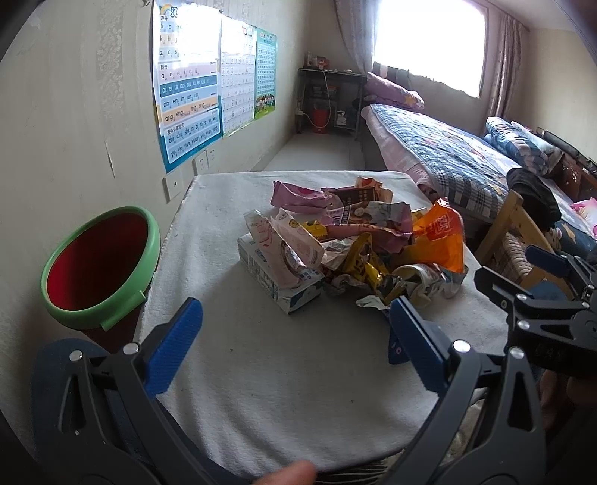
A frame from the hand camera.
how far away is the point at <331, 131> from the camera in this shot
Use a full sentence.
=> The z-distance from the camera to the point at <331, 131> is 92.1 in.
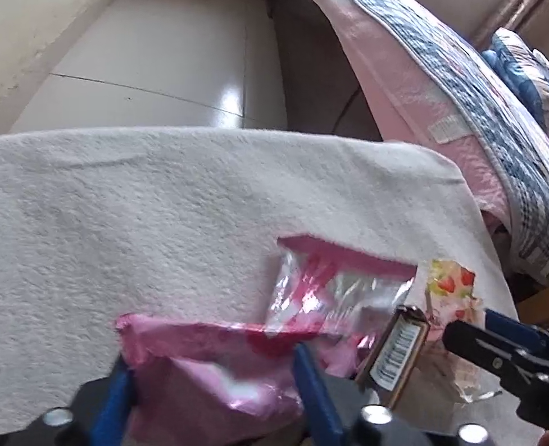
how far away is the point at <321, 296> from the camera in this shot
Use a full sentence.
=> The z-distance from the camera to the point at <321, 296> is 6.4 in.
